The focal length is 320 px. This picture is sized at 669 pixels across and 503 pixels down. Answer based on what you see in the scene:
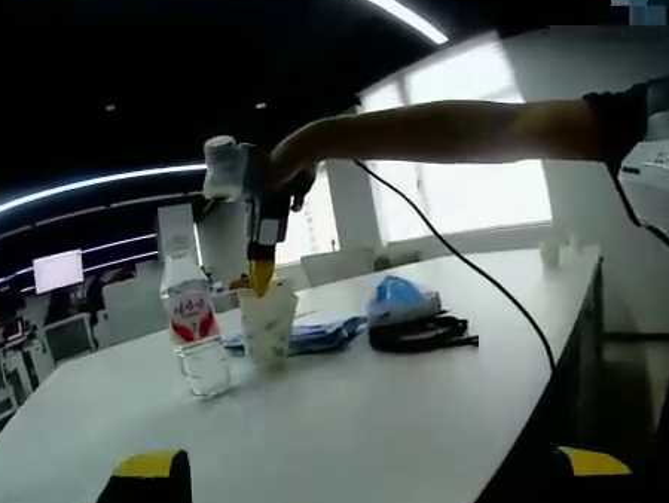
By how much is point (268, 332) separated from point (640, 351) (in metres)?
2.42

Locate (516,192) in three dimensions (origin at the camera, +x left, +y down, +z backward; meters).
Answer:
(-1.414, -0.525, -2.186)

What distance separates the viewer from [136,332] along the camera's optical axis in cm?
125.8

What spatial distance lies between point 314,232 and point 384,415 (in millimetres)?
4218

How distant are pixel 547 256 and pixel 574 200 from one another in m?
1.56

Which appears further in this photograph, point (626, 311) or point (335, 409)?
point (626, 311)

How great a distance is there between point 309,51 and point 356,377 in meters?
3.33

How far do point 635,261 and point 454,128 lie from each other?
226.2 centimetres

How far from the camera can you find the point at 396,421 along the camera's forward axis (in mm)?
192

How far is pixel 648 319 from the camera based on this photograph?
4.489 ft

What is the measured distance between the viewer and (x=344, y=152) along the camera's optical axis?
360 mm

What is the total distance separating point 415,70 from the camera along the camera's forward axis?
9.058 feet

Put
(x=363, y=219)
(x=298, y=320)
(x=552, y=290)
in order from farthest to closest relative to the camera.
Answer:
1. (x=363, y=219)
2. (x=298, y=320)
3. (x=552, y=290)

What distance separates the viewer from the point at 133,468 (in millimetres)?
66

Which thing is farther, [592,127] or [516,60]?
[516,60]

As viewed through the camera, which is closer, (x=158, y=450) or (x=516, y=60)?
(x=158, y=450)

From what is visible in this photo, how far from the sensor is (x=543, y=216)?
2032mm

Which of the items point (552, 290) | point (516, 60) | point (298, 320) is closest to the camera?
point (552, 290)

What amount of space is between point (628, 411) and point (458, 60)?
2992 millimetres

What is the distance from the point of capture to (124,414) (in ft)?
0.91

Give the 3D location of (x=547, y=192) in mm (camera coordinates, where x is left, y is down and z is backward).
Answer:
(-1582, -523, -1979)

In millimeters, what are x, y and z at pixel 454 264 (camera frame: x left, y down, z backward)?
(-541, 48, -1363)

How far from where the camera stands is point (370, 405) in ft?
0.74
